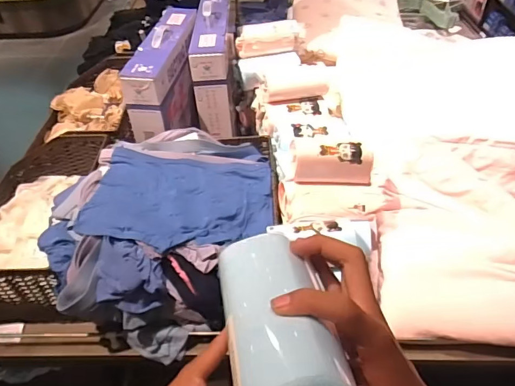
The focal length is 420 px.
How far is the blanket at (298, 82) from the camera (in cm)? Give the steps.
Opposite edges: (263, 89), (335, 76)
Actual size: about 18.4 cm
Size in the image = sqrt((335 - 263)^2 + (89 - 76)^2) = 73 px
Depth = focal length * actual size / size in the image = 420 * 18.4 / 73 = 105.9 cm
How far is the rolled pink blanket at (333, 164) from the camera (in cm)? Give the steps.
Opposite edges: (293, 158), (373, 160)
Actual size: about 16.1 cm
Size in the image = sqrt((373 - 293)^2 + (160 - 158)^2) = 80 px
Depth = focal length * actual size / size in the image = 420 * 16.1 / 80 = 84.5 cm
